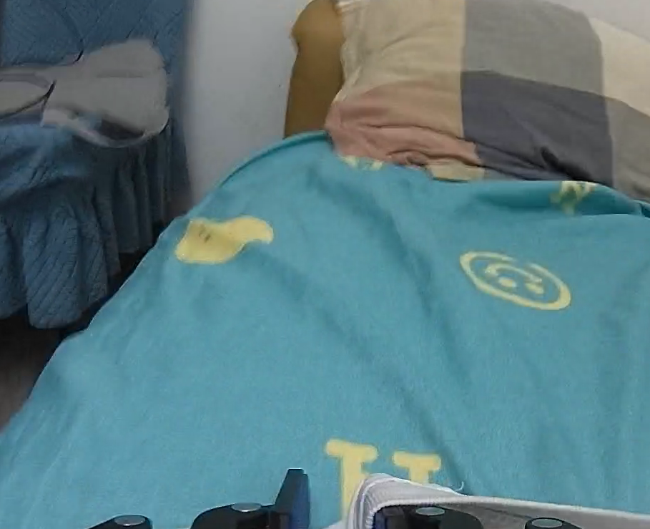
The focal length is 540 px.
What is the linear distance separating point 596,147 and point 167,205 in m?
0.640

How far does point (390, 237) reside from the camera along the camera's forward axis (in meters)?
0.243

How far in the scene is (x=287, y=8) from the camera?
0.762 m

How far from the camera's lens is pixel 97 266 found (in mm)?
573

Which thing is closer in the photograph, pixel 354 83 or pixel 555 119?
pixel 555 119

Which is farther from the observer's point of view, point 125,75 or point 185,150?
point 185,150

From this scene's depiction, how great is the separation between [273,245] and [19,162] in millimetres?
386

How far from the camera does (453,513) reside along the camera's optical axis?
0.096 metres

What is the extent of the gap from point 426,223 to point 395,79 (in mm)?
299

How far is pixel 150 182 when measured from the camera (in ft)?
2.226

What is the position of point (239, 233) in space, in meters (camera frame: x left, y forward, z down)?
(0.038, 0.237, -0.014)

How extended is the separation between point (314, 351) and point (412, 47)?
1.490ft

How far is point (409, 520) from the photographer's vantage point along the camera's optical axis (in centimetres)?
9.8

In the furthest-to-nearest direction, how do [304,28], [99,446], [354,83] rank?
[304,28]
[354,83]
[99,446]

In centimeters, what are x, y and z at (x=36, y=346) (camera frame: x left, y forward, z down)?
(44.8, 73.5, 11.0)

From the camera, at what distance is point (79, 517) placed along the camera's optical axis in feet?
0.346

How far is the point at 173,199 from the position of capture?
0.873 metres
